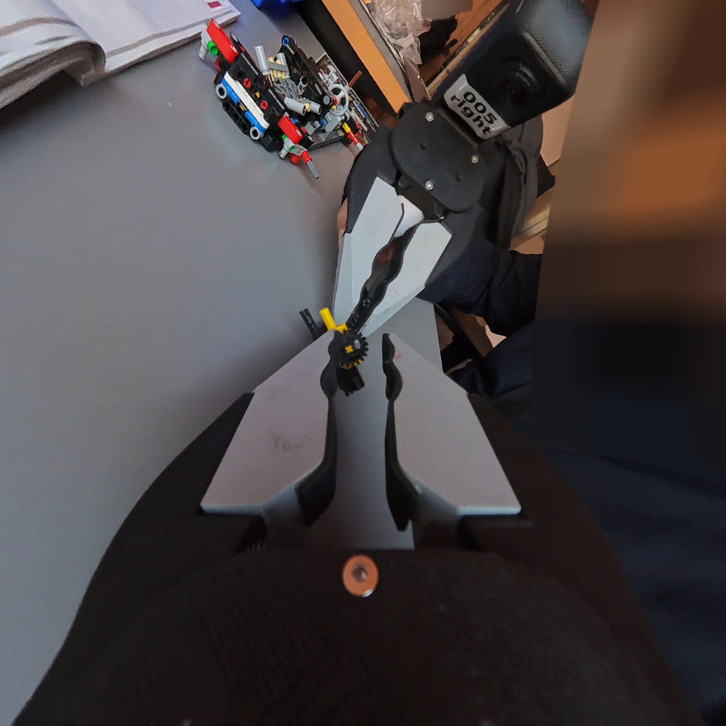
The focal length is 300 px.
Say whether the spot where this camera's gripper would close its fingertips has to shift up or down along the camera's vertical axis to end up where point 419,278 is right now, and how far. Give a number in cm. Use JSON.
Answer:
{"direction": "up", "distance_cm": 4.2}

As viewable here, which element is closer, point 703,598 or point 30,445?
point 30,445

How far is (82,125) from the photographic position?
0.14 metres

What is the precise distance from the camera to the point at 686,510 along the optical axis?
22.1cm

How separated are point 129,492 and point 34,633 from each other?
35 millimetres

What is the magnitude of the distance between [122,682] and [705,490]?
13.52 inches

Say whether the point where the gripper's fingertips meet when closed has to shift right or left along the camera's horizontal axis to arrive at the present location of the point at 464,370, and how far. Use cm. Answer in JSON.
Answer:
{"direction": "right", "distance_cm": 13.9}

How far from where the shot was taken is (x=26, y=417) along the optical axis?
89mm

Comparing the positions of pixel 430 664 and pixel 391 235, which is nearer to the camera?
pixel 430 664

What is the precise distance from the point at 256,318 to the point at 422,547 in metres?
0.14

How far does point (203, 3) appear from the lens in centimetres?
26.0

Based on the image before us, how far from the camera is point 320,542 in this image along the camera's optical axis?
143 mm

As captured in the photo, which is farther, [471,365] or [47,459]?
[471,365]

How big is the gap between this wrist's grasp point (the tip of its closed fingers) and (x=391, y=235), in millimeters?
82

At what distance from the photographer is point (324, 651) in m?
0.04

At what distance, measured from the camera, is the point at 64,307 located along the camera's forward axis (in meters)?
0.11

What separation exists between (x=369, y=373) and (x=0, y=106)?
0.21 meters

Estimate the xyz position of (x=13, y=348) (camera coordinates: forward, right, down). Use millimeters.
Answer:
(93, -107, -5)

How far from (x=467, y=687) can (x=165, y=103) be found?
280 mm

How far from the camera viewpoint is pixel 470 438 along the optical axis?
0.08m

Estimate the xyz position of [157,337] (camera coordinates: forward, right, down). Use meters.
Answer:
(0.126, -0.085, -0.011)

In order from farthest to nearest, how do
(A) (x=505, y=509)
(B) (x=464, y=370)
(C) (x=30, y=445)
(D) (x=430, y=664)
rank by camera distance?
(B) (x=464, y=370)
(C) (x=30, y=445)
(A) (x=505, y=509)
(D) (x=430, y=664)

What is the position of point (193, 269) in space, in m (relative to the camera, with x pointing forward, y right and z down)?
(0.152, -0.085, -0.047)

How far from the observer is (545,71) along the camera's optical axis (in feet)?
0.43

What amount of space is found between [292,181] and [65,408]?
238 mm

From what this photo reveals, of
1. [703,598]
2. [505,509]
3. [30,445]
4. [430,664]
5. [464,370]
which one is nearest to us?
[430,664]

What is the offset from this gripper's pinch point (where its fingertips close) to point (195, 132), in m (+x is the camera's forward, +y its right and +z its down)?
(0.041, -0.106, -0.131)
